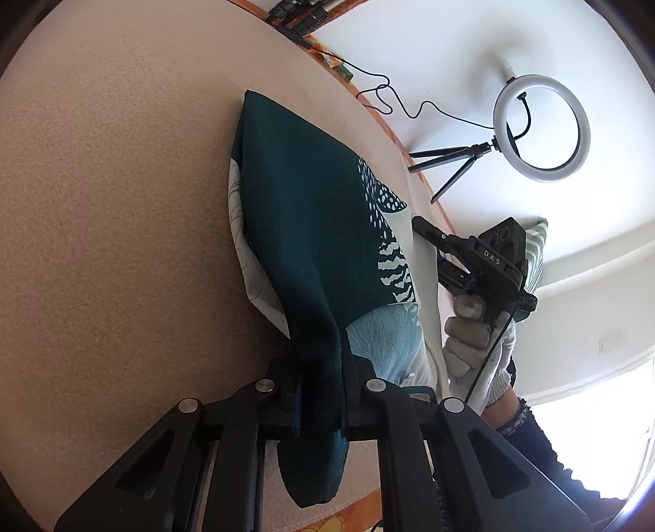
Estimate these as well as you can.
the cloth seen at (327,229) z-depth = 16.0 centimetres
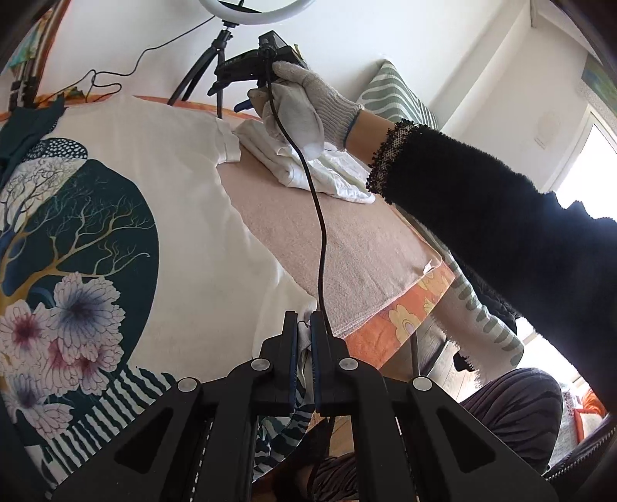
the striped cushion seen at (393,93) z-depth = 63.9 centimetres
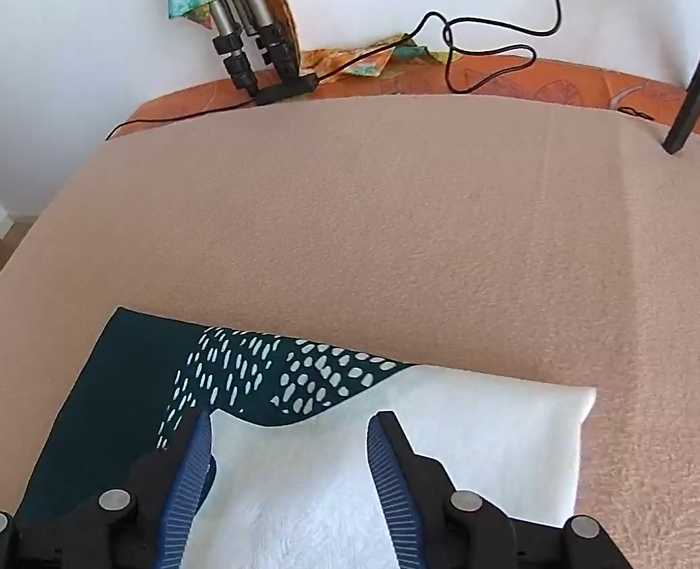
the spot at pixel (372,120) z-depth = 31.9 centimetres
